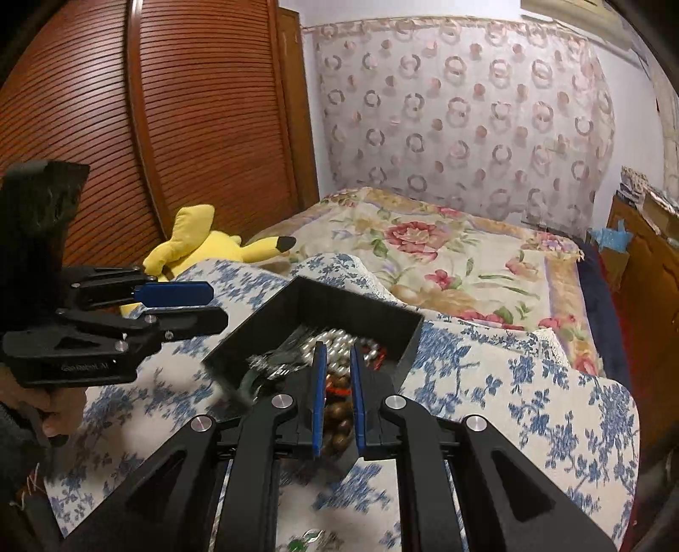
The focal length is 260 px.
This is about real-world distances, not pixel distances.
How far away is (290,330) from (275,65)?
50.09 inches

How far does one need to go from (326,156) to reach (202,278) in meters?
2.077

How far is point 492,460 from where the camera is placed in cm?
5.0

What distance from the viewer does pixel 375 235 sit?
1037 millimetres

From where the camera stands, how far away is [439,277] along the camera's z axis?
77.8cm

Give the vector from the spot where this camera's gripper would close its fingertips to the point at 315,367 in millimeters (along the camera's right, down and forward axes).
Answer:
(-10, -4, -28)

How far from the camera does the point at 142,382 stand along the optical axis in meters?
0.223

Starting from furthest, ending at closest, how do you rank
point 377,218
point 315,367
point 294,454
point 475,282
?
point 377,218
point 475,282
point 315,367
point 294,454

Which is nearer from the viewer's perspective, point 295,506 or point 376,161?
point 295,506

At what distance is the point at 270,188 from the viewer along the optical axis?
115.5 cm

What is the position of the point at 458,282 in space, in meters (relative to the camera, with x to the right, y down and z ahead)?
(0.375, -0.012, 0.752)

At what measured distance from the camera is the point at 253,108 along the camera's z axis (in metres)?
0.905

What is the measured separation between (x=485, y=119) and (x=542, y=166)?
0.514m

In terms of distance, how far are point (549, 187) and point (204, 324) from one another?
2.072m

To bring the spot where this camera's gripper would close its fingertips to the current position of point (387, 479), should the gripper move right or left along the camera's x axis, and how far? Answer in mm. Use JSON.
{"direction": "right", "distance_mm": 34}

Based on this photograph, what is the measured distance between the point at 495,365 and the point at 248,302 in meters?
0.293

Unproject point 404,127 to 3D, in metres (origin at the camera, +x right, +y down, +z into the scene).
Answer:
(0.494, -1.182, 1.648)

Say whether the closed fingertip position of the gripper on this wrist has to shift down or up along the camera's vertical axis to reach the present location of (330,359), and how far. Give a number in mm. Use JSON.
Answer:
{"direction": "down", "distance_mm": 24}

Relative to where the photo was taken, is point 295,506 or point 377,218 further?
point 377,218

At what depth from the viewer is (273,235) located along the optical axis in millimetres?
1014

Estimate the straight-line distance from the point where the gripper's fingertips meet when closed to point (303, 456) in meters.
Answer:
0.066

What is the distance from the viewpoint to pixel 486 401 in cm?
18.1

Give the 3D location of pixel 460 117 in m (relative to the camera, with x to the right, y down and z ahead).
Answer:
(0.854, -1.172, 1.395)

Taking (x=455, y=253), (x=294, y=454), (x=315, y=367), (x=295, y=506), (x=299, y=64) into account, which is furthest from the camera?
(x=299, y=64)

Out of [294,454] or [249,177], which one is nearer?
[294,454]

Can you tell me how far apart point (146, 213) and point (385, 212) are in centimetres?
103.4

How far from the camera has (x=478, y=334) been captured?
17.96 inches
